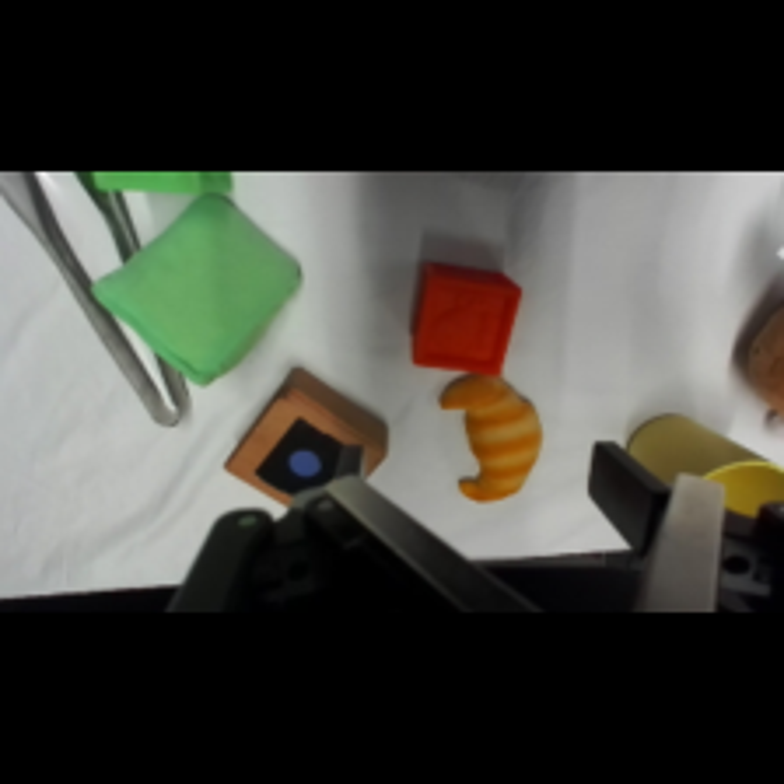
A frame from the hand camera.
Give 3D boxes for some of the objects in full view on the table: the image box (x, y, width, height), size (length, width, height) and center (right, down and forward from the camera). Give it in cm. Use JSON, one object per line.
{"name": "brown wooden block", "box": [224, 368, 164, 136], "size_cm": [9.2, 9.1, 3.9], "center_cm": [-6.1, 4.1, 32.7]}

